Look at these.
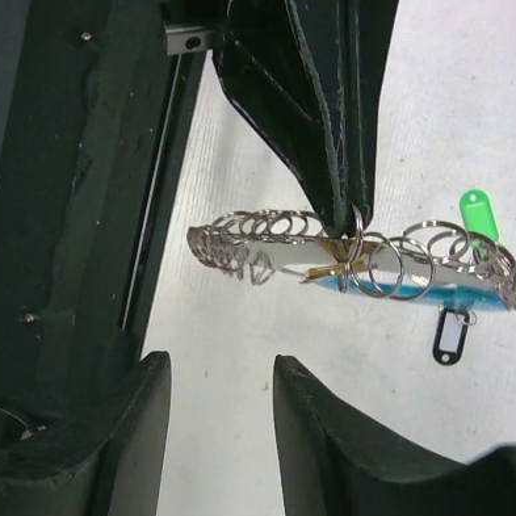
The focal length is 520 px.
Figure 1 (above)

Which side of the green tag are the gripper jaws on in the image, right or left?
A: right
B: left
B: left
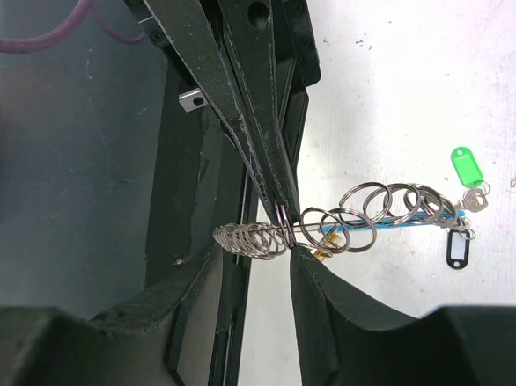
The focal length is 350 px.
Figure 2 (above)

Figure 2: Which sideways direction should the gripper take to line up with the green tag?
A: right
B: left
A: right
